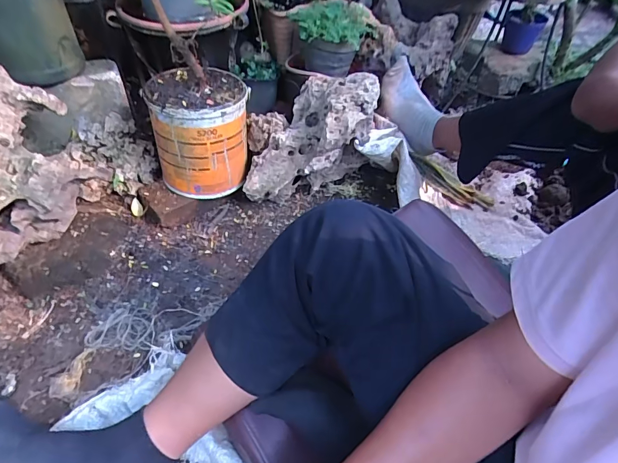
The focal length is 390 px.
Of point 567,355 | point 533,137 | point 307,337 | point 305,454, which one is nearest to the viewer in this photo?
point 567,355

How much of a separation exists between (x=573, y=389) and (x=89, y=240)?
2.371 feet

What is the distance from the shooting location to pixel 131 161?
791mm

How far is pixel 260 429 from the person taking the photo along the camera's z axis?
0.492 meters

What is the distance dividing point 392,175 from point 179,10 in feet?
1.815

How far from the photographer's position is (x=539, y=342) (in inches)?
11.75

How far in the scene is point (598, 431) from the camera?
0.246 metres

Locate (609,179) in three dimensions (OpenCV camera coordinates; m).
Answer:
(0.423, -0.073, 0.549)

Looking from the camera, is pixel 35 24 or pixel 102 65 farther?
pixel 102 65

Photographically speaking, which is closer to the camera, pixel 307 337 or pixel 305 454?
pixel 307 337

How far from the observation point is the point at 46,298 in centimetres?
65.2

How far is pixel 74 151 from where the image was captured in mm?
791

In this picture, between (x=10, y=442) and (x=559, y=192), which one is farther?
(x=559, y=192)

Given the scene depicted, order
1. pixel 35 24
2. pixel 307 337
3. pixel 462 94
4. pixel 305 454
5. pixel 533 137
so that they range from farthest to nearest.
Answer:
pixel 462 94, pixel 35 24, pixel 533 137, pixel 305 454, pixel 307 337

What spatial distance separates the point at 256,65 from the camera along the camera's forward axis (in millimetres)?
918

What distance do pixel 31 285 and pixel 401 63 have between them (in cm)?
83.8

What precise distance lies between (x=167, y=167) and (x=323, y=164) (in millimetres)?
304

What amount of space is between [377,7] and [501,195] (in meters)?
0.605

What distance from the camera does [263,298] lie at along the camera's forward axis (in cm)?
43.1

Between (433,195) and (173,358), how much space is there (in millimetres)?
622

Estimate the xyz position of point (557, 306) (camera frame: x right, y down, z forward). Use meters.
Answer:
(0.181, 0.055, 0.285)

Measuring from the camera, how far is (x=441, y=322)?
40.7 centimetres

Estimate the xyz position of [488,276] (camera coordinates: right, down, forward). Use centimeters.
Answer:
(29.9, 7.5, 64.8)
